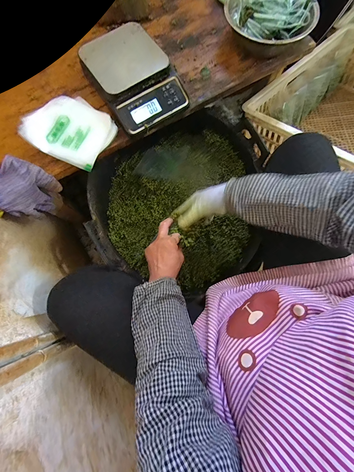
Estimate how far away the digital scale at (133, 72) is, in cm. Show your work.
Edges: (107, 32), (159, 123)
True span: about 21.9 cm
Span in the image = sqrt((159 - 107)^2 + (123 - 32)^2) = 105 px
Focal length: about 220 px
Depth = focal length * true span / span in the image = 220 * 21.9 / 105 = 45.9 cm
